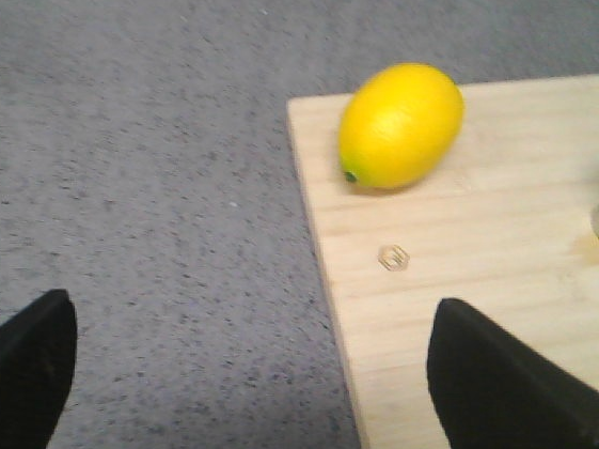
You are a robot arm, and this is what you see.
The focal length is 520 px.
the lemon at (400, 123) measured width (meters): 0.069
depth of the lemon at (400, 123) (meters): 0.295
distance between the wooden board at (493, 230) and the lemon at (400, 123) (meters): 0.092
